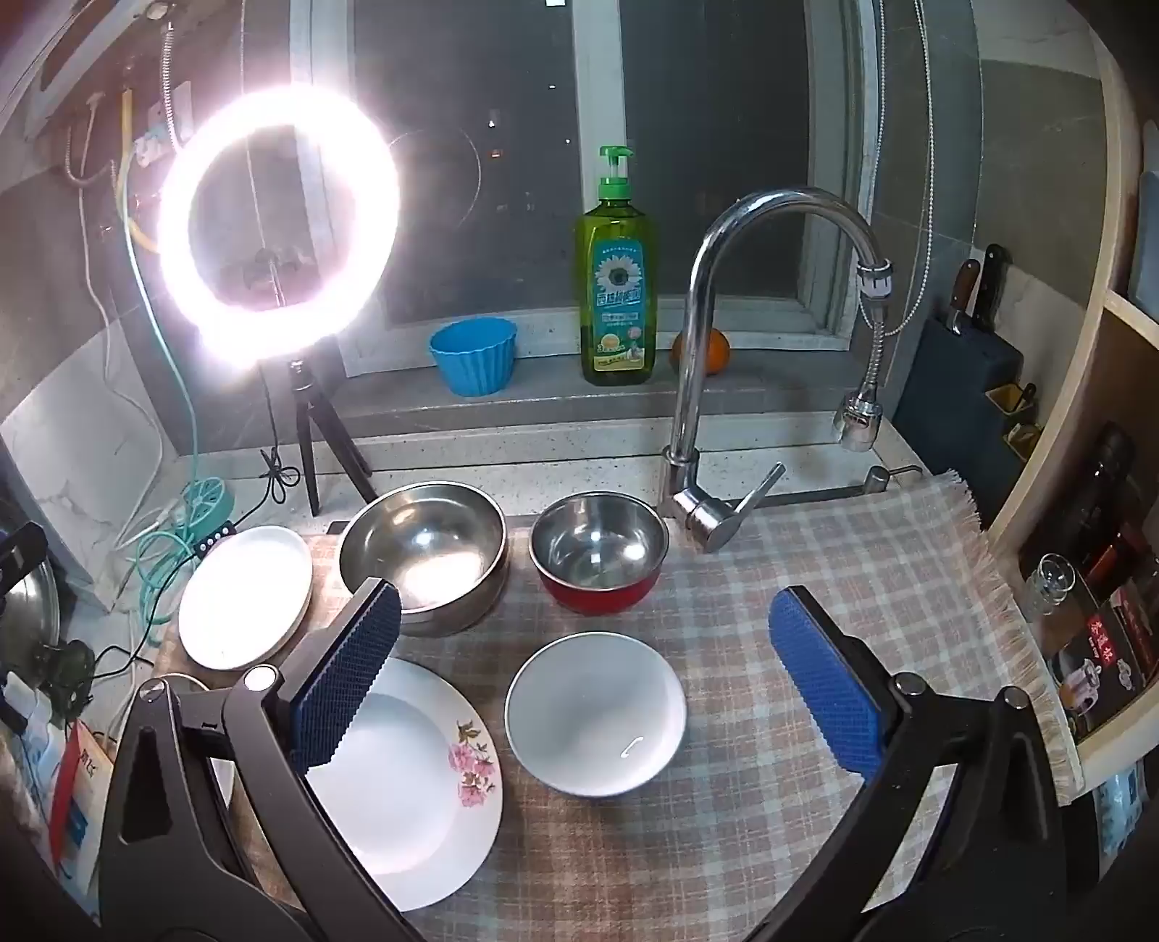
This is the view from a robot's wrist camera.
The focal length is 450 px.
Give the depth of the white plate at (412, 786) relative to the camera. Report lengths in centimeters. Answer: 23.1 cm
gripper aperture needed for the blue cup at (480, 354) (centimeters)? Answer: 9.9 cm
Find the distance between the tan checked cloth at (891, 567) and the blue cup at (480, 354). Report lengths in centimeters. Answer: 50.0 cm
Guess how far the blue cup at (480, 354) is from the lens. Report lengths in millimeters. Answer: 491 mm
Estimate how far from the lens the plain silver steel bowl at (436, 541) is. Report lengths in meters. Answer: 0.382 m
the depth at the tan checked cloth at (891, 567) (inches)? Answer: 14.2 in
